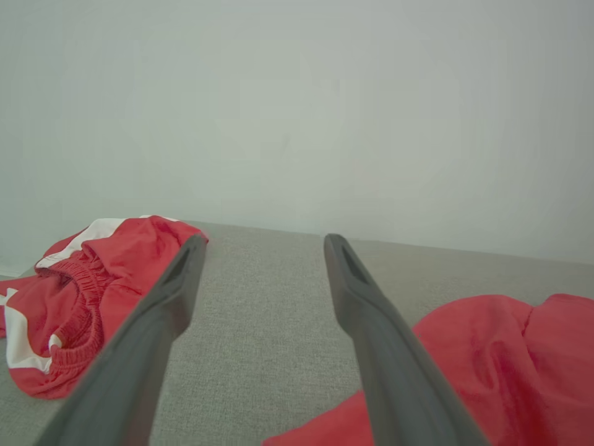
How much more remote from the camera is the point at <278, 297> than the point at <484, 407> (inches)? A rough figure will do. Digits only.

5

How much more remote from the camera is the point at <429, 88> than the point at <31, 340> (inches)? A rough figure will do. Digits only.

15

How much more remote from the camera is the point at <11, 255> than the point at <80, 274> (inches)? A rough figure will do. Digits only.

15

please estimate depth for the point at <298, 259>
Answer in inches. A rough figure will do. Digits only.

16

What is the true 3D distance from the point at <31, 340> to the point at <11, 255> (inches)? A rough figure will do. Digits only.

25

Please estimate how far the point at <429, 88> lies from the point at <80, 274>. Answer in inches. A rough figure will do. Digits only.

25

